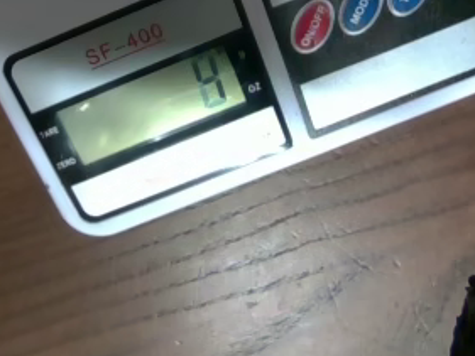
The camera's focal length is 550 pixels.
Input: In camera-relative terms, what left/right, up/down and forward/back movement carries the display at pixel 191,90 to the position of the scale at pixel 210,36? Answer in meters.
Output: right: 0.005 m, up: 0.015 m, back: 0.005 m
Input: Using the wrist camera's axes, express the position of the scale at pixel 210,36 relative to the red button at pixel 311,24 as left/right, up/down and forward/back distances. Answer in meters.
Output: left: 0.028 m, down: 0.003 m, back: 0.001 m
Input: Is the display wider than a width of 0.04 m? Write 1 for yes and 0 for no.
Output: 0
